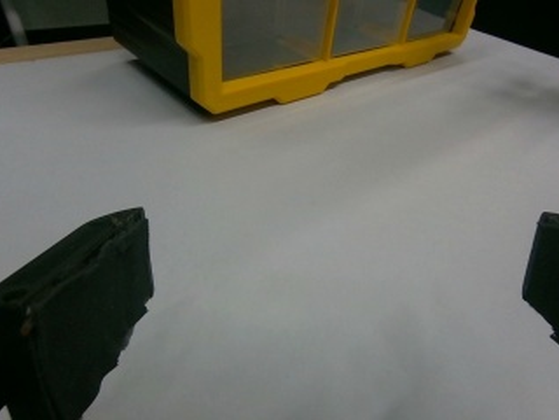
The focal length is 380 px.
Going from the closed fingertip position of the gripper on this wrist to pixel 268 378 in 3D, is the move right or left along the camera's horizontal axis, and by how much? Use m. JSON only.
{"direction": "left", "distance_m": 0.021}

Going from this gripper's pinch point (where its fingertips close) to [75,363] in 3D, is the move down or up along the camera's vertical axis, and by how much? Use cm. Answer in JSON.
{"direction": "down", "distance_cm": 1.7}

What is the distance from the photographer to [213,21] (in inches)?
9.65

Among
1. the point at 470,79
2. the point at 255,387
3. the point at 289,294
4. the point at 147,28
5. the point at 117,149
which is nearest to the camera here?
the point at 255,387

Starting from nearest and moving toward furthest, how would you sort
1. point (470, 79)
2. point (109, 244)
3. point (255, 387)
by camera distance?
point (109, 244) → point (255, 387) → point (470, 79)

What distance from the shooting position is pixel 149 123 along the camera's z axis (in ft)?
0.931

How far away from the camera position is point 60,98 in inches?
11.77

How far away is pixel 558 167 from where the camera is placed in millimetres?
290

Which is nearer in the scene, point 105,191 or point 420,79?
point 105,191

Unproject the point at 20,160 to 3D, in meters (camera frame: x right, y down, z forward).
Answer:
(-0.157, -0.030, 0.238)

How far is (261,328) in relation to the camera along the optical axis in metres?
0.164

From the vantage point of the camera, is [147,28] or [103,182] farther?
[147,28]

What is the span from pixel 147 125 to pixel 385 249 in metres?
0.191

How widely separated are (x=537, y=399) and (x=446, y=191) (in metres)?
0.138

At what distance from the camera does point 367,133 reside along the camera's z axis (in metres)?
0.303

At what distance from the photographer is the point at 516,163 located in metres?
0.289

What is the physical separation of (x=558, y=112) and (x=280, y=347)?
39.3cm

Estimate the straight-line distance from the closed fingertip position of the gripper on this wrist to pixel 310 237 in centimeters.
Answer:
9.6

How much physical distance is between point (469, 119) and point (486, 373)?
0.257 metres

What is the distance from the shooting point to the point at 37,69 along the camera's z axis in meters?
0.334

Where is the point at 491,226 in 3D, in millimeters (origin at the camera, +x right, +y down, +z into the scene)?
(132, 10, 228)

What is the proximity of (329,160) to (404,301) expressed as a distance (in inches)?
4.78

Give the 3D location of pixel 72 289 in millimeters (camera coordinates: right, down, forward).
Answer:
(-33, 13, 62)

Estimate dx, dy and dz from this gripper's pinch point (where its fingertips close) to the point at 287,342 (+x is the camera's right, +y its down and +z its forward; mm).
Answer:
(-13, 48, 47)

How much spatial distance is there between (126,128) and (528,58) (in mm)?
534

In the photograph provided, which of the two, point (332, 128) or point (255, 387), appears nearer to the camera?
point (255, 387)

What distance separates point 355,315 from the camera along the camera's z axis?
172 millimetres
